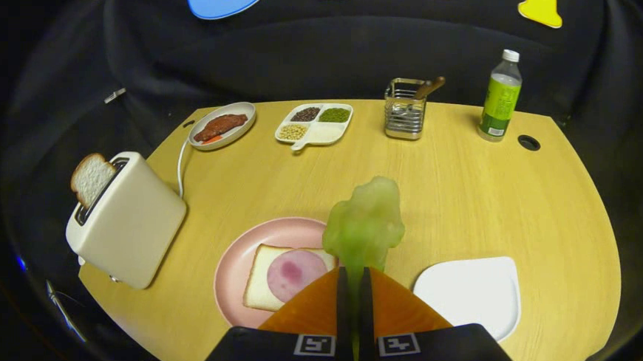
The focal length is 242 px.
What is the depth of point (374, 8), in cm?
46.8
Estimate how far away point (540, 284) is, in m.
0.227
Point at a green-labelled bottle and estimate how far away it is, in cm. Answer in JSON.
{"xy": [499, 98], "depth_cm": 38.3}
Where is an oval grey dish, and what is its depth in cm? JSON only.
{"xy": [221, 126], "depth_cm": 59.4}
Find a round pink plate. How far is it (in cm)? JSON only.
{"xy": [232, 262], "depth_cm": 28.9}
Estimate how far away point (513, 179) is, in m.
0.382
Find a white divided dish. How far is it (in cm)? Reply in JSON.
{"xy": [314, 123], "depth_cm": 54.8}
